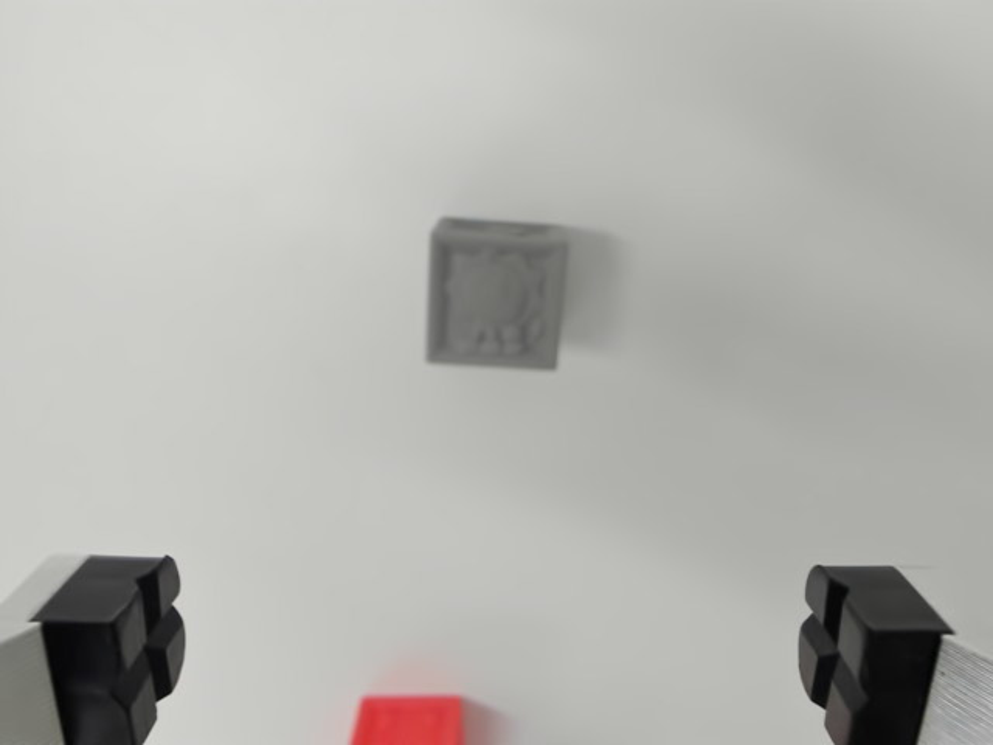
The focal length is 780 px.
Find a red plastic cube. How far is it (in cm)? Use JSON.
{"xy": [391, 720], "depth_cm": 40.8}
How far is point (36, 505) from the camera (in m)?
0.39
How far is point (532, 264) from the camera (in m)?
0.31
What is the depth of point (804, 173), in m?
0.35
